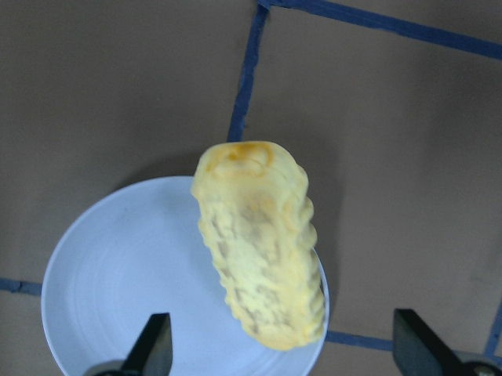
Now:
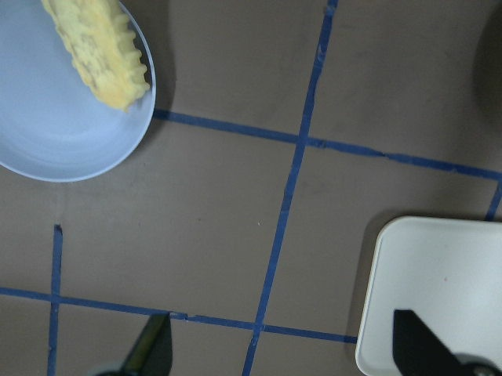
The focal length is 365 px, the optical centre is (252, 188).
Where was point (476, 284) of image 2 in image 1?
out of view
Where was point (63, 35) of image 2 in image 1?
[227, 277]
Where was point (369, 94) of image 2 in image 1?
out of view
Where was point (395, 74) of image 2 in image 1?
out of view
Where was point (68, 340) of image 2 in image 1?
out of view
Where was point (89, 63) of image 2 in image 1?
[257, 311]
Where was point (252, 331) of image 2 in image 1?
out of view
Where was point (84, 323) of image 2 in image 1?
out of view
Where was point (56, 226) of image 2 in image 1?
out of view
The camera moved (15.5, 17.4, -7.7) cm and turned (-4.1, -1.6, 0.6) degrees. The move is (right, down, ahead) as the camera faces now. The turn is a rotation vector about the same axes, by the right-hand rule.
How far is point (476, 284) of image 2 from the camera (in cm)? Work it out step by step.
Same point in image 1: out of view, so can't triangulate
Estimated depth: about 44.6 cm
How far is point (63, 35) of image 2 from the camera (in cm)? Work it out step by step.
Same point in image 1: (227, 277)
Lens distortion: small
Without the rotation = (227, 277) rotated by (4.1, 1.6, -0.6) degrees = (238, 250)
Disparity in y = 250 - 35 = 215 px
Pixels from centre = 250 - 188 = 62 px
Depth = (focal length * move down - pixels from centre * move ahead) / disparity = (365 * 17.4 - 62 * (-7.7)) / 215 = (6351 - (-477.4)) / 215 = 6828.4 / 215 = 31.8 cm
